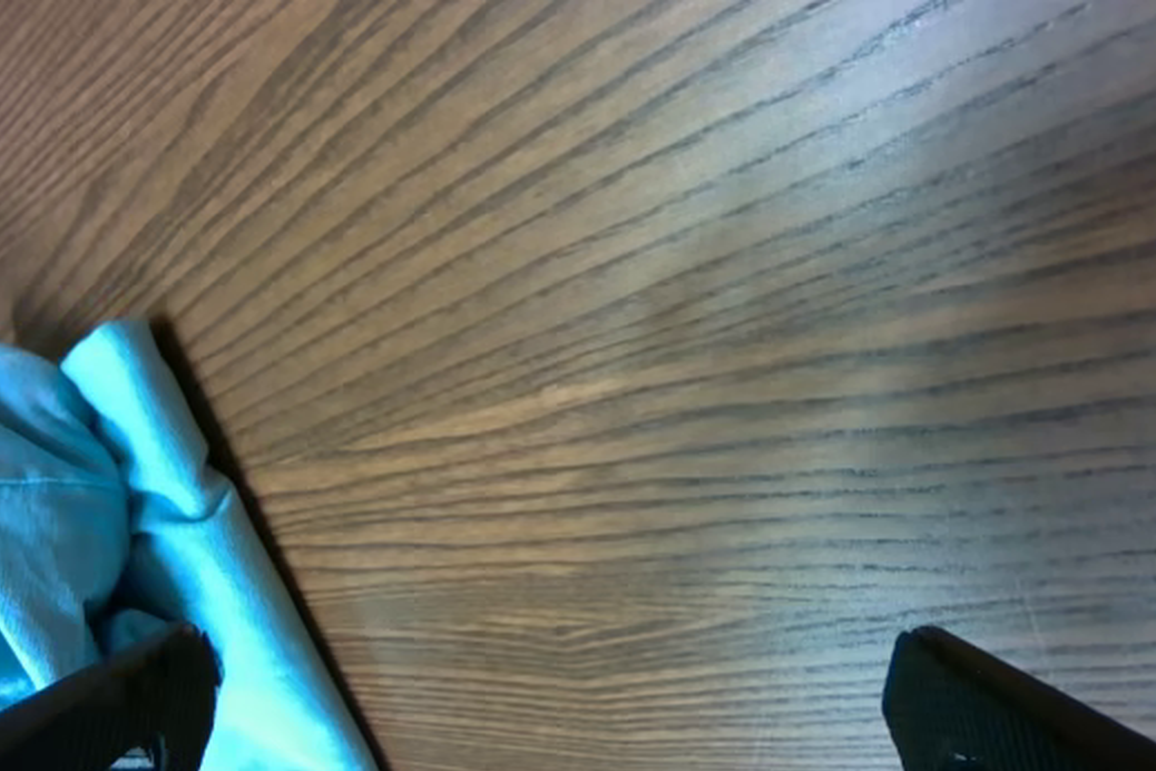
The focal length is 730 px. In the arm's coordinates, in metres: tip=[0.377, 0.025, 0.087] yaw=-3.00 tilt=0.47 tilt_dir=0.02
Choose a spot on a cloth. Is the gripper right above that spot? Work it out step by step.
Cloth: at (70, 520)
Going straight down, the gripper lands at: (729, 413)
Error right in the image ≈ -0.222 m
Error up in the image ≈ -0.068 m
Image right, in the arm's axes = (cos(yaw), sin(yaw)) = (cos(-3.00), sin(-3.00)) = (-0.990, -0.141)
Image up, in the arm's axes = (-sin(yaw), cos(yaw)) = (0.141, -0.990)
Move = error right × image right + error up × image up = -0.222 × (-0.990, -0.141) + (-0.068) × (0.141, -0.990) = (0.210, 0.099) m
New position = tip + move = (0.377, 0.025) + (0.210, 0.099) = (0.587, 0.124) m
Distance to move = √(0.210² + 0.099²) = 0.232 m
Lined up (within 0.02 m)? 0.232 ≥ 0.02, so no
